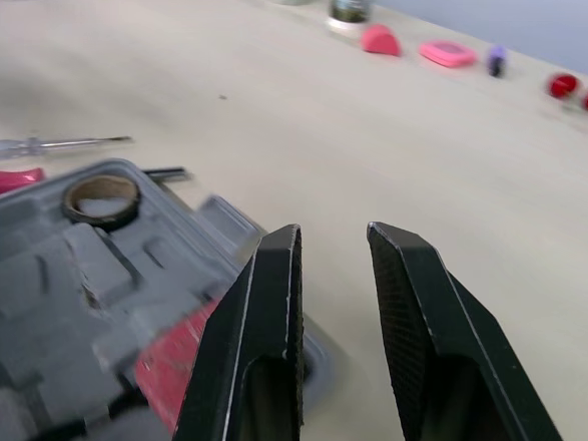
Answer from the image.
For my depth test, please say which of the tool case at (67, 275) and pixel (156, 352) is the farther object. The tool case at (67, 275).
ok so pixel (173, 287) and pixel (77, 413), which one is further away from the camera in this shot Pixel (173, 287).
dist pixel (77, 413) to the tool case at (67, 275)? 7.3 centimetres.
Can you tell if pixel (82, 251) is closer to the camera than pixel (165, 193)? Yes.
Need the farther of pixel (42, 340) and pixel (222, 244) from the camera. Pixel (222, 244).
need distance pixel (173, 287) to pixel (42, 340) 5.9 centimetres.
